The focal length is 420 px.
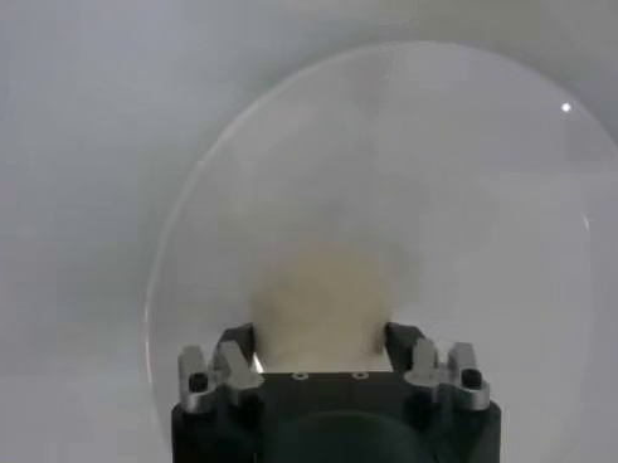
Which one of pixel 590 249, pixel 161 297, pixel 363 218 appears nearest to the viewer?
pixel 161 297

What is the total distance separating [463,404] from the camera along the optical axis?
149 millimetres

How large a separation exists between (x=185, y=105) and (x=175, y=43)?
0.110 feet

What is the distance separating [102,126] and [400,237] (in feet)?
0.575

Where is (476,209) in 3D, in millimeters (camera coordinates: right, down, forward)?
(101, -13, 252)

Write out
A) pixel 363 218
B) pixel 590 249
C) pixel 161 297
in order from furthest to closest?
pixel 590 249 > pixel 363 218 > pixel 161 297

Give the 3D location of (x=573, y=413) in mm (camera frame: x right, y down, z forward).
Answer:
(175, 121, 273)

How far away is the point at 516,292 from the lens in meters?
0.261

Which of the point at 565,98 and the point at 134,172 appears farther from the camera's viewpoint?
the point at 565,98

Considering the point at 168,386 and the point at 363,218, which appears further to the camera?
the point at 363,218

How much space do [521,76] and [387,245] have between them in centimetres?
12.3

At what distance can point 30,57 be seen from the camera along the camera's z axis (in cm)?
21.0

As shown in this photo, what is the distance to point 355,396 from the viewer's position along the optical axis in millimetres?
149

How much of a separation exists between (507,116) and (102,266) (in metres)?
0.244

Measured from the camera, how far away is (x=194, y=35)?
0.741 ft

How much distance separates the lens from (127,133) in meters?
0.220

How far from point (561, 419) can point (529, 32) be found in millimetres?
253

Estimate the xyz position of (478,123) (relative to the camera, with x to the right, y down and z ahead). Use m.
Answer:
(0.099, -0.063, 0.244)

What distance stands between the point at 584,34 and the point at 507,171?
11.3 cm

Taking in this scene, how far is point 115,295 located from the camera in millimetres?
220

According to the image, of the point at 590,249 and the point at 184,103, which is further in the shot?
the point at 590,249

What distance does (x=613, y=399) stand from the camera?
0.278 meters

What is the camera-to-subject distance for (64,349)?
215 millimetres
